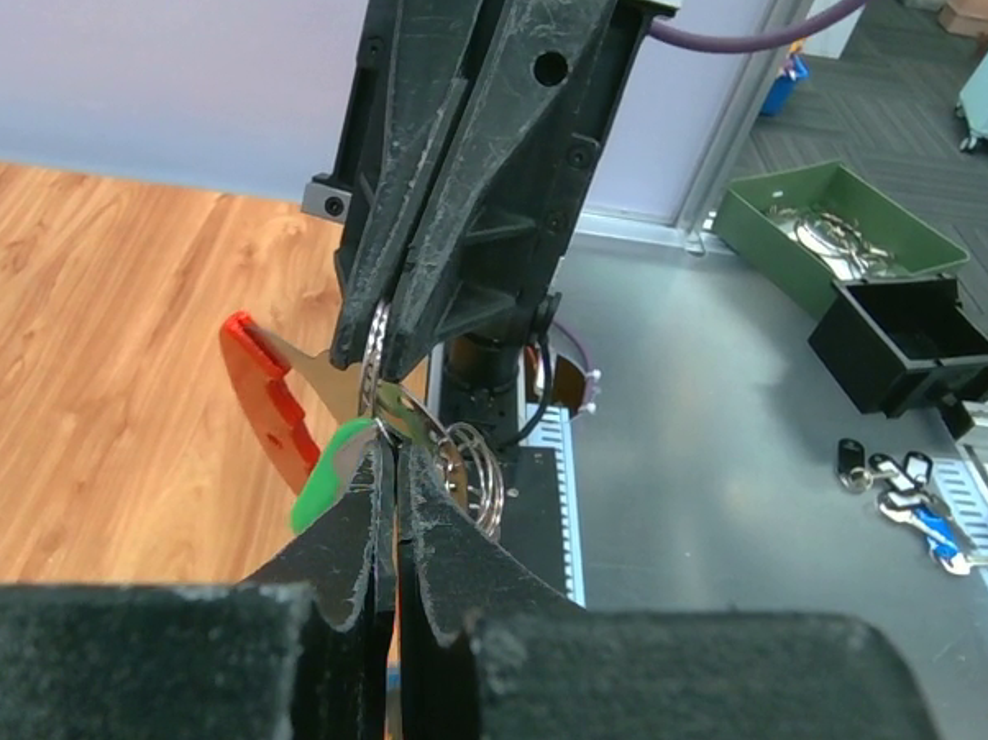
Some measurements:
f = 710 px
Do you know how far the fingertips are from the green-capped key?
=> roughly 1.3 centimeters
